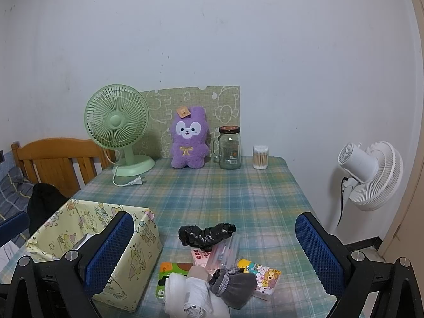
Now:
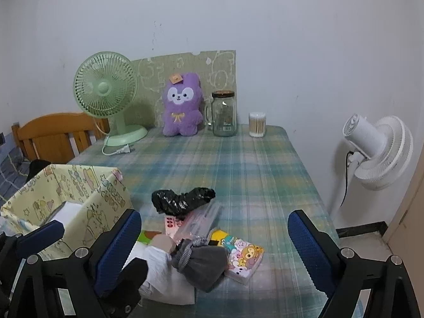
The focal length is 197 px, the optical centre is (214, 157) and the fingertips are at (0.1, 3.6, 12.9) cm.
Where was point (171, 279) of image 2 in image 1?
[211, 302]
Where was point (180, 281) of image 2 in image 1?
[218, 303]
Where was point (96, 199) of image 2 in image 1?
[136, 239]
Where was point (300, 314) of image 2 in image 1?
out of view
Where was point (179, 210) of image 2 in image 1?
[205, 243]
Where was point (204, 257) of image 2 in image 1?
[238, 282]
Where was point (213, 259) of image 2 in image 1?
[246, 283]
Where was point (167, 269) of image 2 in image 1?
[208, 294]
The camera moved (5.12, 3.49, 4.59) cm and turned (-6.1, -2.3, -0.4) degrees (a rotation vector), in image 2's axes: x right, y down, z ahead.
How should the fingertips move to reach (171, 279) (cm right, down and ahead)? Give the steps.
In image 1: (211, 302)
Lens distortion: too large to triangulate
Depth: about 18.3 cm
Right of the camera: about -4.7 cm
Down from the camera: about 13.5 cm
Offset = (right, down, depth) - fingertips = (-4.7, 13.5, 18.3) - (0.1, 3.6, 12.9) = (-4.8, 9.9, 5.4) cm
Between the fingers? no
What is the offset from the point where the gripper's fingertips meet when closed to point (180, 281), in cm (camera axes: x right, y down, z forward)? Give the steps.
In image 1: (218, 303)
Lens distortion: too large to triangulate
Depth: about 18.7 cm
Right of the camera: about -3.8 cm
Down from the camera: about 13.9 cm
Offset = (right, down, depth) - fingertips = (-3.8, 13.9, 18.7) - (0.1, 3.6, 12.9) = (-3.9, 10.3, 5.8) cm
Between the fingers? no
